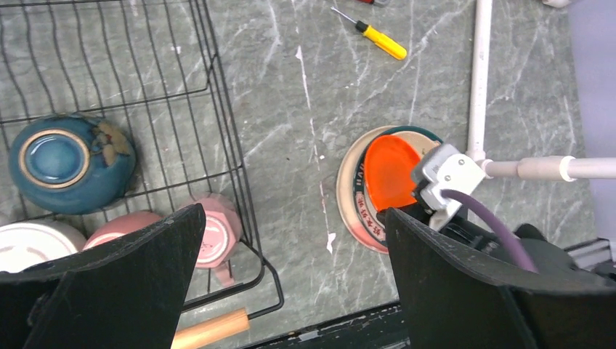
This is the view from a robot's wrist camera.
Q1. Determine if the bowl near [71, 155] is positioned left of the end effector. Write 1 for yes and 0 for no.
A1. 1

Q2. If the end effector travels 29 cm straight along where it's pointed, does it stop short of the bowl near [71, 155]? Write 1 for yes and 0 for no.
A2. 0

